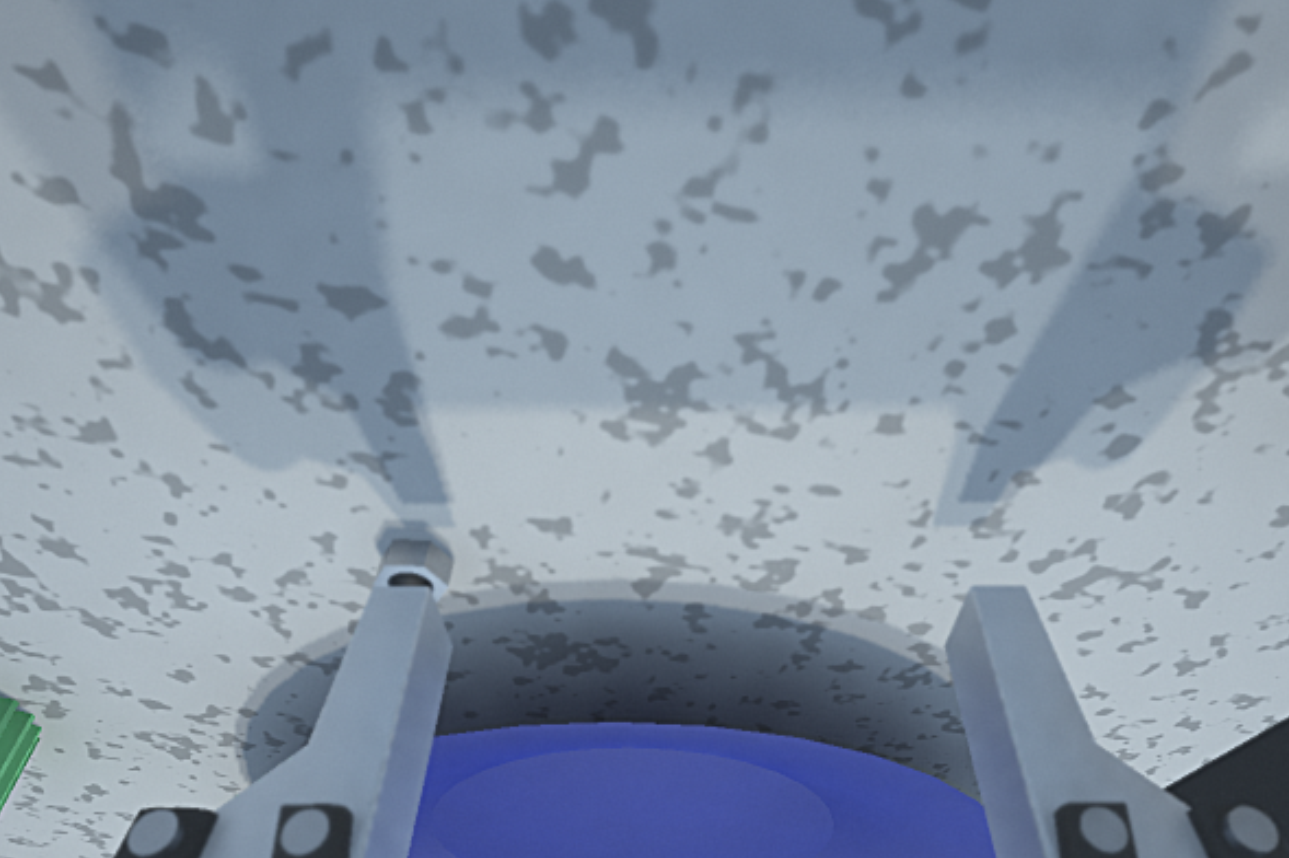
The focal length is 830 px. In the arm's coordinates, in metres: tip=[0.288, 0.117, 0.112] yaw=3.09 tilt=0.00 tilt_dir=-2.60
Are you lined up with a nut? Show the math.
Nut: pixel (414, 561)
Where the gripper would land: (698, 529)
Gap right in the image: about -0.042 m
Gap up in the image: about -0.002 m
Image right, in the arm's axes = (cos(yaw), sin(yaw)) = (cos(3.09), sin(3.09)) = (-0.999, 0.052)
Image up, in the arm's axes = (-sin(yaw), cos(yaw)) = (-0.052, -0.999)
Move = gap right * image right + gap up * image up = -0.042 * (-0.999, 0.052) + (-0.002) * (-0.052, -0.999) = (0.042, 0.000) m
New position = tip + move = (0.288, 0.117) + (0.042, 0.000) = (0.330, 0.117) m
Distance to move = sqrt(0.042^2 + 0.000^2) = 0.042 m
Lined up (within 0.02 m)? 0.042 >= 0.02, so no
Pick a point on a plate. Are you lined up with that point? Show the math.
Plate: pixel (679, 854)
Where the gripper would land: (698, 529)
Gap right in the image: about -0.003 m
Gap up in the image: about -0.125 m
Image right, in the arm's axes = (cos(yaw), sin(yaw)) = (cos(3.09), sin(3.09)) = (-0.999, 0.052)
Image up, in the arm's axes = (-sin(yaw), cos(yaw)) = (-0.052, -0.999)
Move = gap right * image right + gap up * image up = -0.003 * (-0.999, 0.052) + (-0.125) * (-0.052, -0.999) = (0.009, 0.125) m
New position = tip + move = (0.288, 0.117) + (0.009, 0.125) = (0.297, 0.242) m
Distance to move = sqrt(0.009^2 + 0.125^2) = 0.125 m
Lined up (within 0.02 m)? 0.125 >= 0.02, so no
